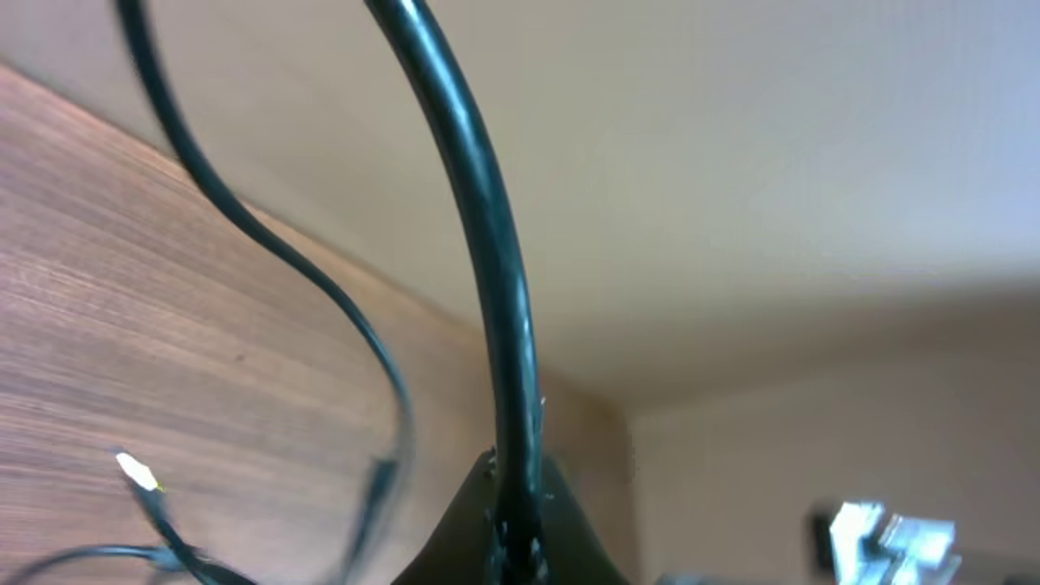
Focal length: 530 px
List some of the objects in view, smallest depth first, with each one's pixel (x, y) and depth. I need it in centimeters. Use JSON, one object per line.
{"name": "black cable", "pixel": [452, 114], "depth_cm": 6.2}
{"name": "black cable", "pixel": [145, 553], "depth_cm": 36.8}

